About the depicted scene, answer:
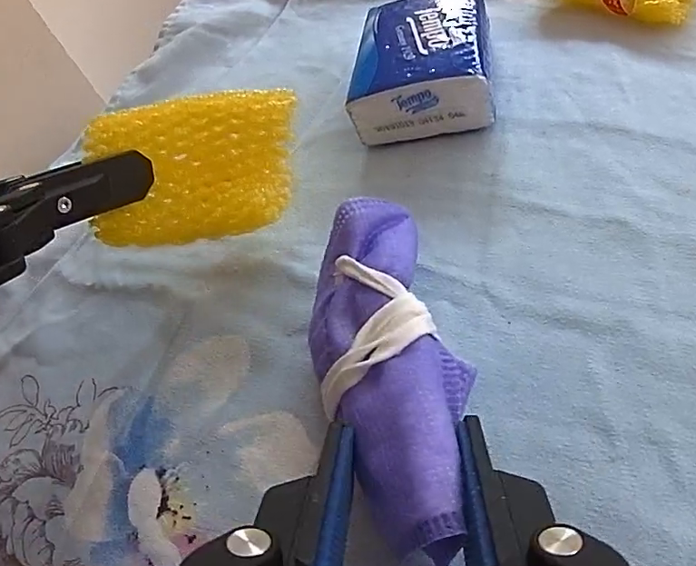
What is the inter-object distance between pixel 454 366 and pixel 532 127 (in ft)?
0.36

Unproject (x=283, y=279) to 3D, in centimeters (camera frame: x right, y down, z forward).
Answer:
(-2.3, -0.1, 19.7)

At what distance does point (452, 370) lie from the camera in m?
0.12

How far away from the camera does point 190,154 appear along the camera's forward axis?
0.634ft

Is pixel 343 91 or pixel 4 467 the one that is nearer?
pixel 4 467

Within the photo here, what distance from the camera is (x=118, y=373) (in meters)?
0.20

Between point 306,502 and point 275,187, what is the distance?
0.421 feet

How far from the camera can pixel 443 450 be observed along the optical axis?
10.6 cm

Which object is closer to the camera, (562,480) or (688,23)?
(562,480)

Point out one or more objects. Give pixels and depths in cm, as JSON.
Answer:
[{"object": "rolled purple face mask", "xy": [391, 348], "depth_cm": 12.5}, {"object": "blue Tempo tissue pack", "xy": [423, 66], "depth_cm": 19.1}]

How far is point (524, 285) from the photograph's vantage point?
0.16 m

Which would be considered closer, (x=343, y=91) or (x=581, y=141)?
(x=581, y=141)

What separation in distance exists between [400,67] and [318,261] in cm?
7.8

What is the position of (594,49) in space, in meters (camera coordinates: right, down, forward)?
(0.102, -0.099, 0.204)

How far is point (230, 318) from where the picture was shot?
196 mm

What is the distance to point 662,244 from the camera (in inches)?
5.75

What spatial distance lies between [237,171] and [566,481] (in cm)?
14.7

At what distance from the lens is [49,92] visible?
56.3cm
